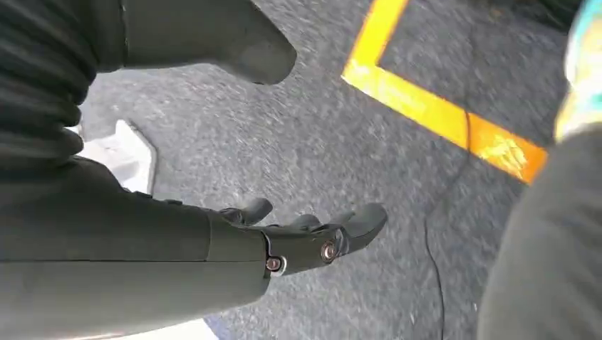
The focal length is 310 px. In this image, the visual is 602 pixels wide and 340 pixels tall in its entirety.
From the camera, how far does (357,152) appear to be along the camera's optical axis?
699 mm

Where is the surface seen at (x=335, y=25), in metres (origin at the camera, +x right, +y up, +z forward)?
(0.074, 0.311, 0.664)

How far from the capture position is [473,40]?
0.529 meters

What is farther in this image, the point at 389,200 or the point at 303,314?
the point at 303,314

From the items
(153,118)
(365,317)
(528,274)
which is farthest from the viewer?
(153,118)

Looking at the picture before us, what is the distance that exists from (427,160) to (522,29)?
0.856 feet

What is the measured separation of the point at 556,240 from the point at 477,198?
281mm

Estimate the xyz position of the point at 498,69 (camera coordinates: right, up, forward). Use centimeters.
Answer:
(33.3, 17.0, 51.6)

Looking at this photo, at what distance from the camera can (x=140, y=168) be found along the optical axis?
1231mm

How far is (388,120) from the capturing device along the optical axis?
25.29 inches

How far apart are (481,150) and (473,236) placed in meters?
0.168

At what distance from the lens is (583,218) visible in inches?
11.92

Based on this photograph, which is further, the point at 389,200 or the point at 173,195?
the point at 173,195

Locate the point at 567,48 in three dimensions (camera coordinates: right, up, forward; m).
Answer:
(0.403, 0.185, 0.463)

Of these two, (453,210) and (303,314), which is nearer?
(453,210)

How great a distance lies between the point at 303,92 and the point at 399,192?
0.323 metres

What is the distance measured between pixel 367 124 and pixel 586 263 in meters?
0.446

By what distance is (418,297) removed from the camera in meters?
0.684

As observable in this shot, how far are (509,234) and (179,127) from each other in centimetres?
99.8

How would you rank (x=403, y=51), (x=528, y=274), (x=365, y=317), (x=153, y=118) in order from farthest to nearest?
(x=153, y=118)
(x=365, y=317)
(x=403, y=51)
(x=528, y=274)

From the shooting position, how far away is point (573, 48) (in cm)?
42.8

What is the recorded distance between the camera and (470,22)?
1.725 feet

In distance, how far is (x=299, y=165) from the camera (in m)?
0.802
